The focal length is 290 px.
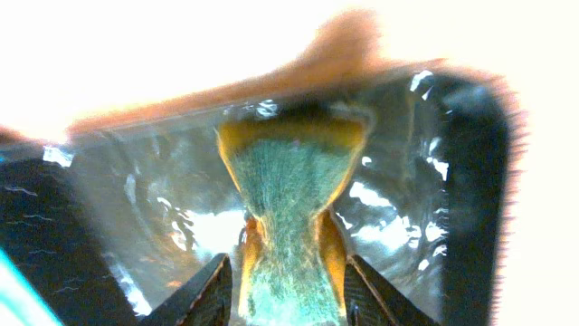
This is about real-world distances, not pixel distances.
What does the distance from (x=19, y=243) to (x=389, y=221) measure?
0.162 meters

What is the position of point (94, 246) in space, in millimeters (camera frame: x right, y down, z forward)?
(-100, 44, 151)

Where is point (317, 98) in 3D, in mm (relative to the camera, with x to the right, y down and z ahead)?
(12, -26, 120)

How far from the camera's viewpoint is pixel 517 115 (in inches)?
4.72

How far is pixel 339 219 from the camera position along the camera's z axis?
0.143 meters

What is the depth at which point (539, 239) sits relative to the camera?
5.73 inches

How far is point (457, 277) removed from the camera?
0.141 m

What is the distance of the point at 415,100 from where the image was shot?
0.389 feet

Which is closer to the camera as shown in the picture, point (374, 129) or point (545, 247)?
point (374, 129)

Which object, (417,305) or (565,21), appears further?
(417,305)

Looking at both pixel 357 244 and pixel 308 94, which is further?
pixel 357 244

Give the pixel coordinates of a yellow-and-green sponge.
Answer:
[294,182]

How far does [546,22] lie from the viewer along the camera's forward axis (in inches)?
4.14

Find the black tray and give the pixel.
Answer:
(479, 182)

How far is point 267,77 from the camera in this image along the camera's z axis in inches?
4.68

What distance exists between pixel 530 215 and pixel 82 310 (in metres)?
0.222

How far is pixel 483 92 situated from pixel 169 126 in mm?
130

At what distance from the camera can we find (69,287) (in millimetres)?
137
